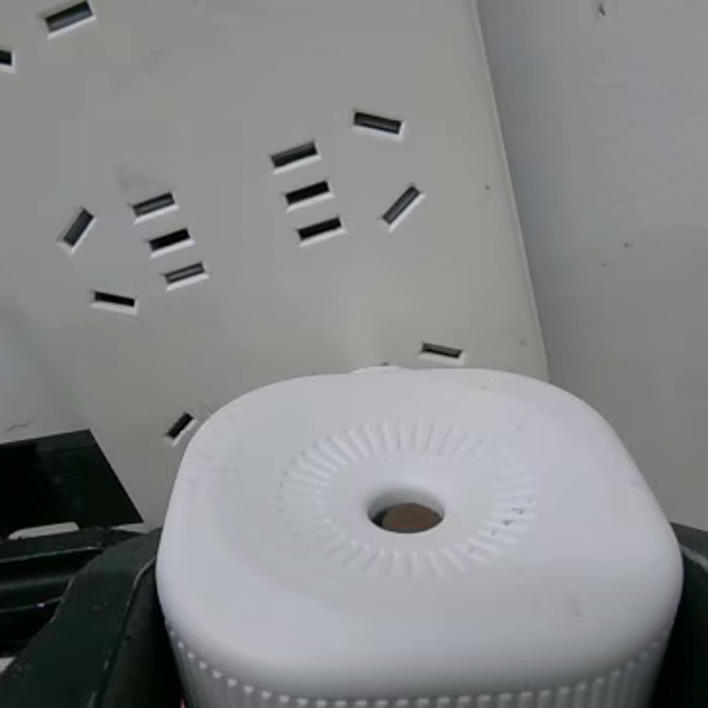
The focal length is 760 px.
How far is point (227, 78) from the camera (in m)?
0.104
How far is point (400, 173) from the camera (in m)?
0.115
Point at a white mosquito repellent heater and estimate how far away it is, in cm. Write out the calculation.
Position in the image: (419, 567)
Edges: (173, 641), (670, 626)
Apparent size = sqrt((670 - 173)**2 + (641 - 626)**2) = 497 px
Physical size ~ 4.7 cm
Depth = focal length * physical size / apparent size = 760 * 4.7 / 497 = 7.2 cm
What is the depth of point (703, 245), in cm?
14.7
